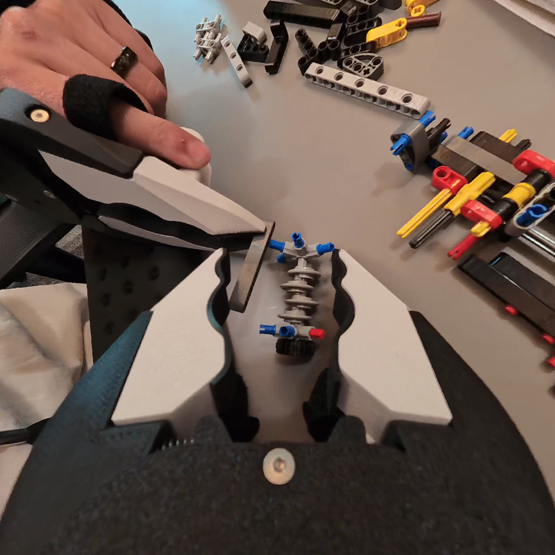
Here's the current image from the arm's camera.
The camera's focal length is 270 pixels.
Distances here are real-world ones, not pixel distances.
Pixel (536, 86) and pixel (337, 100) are 102 mm apart.
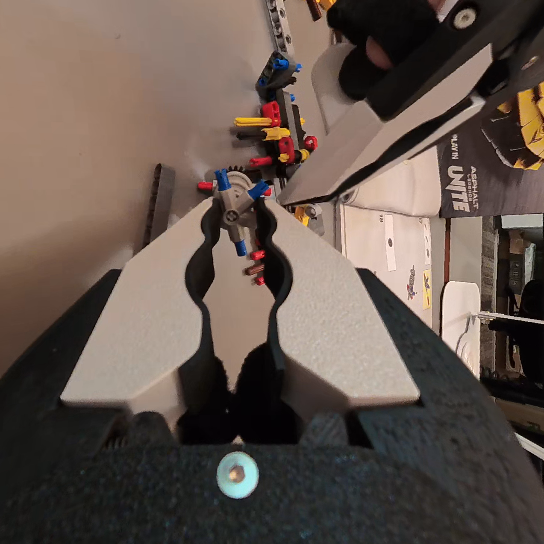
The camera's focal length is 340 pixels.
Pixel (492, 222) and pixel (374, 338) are 3869 mm apart.
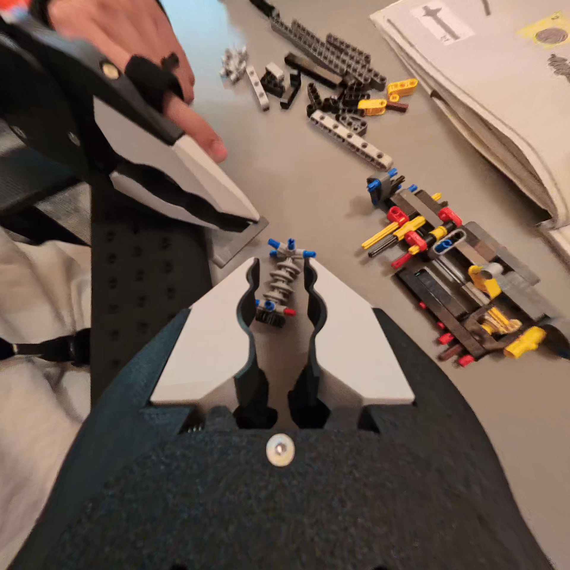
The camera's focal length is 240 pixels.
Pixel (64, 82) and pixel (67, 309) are 170 mm apart.
